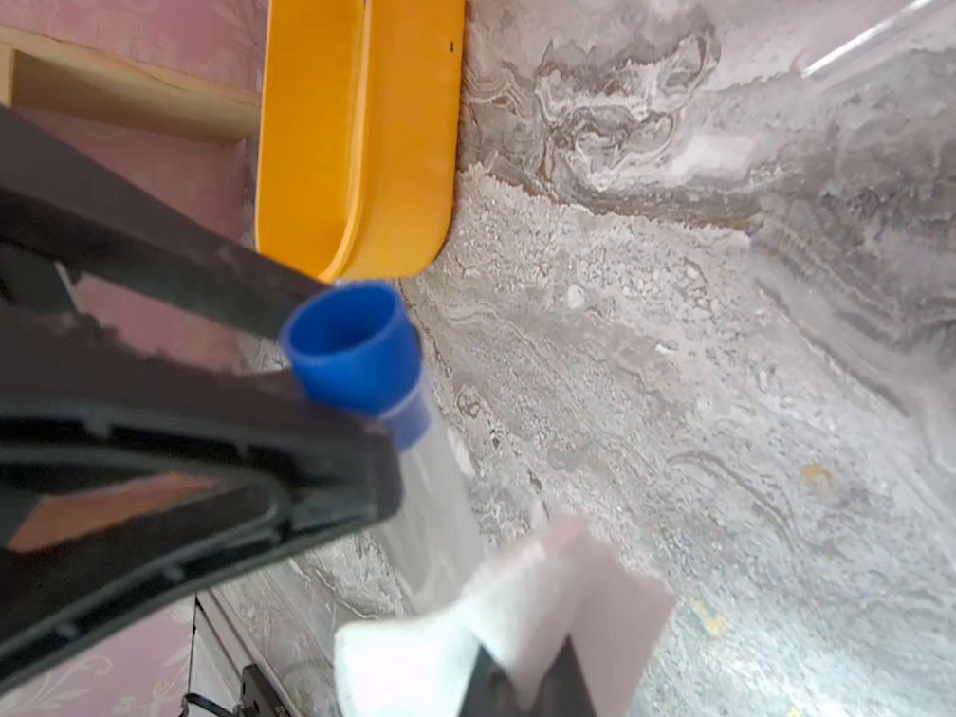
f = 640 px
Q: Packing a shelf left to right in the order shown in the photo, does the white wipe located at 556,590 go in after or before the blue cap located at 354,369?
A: after
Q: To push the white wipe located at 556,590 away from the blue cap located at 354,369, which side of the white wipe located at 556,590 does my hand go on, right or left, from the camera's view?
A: left
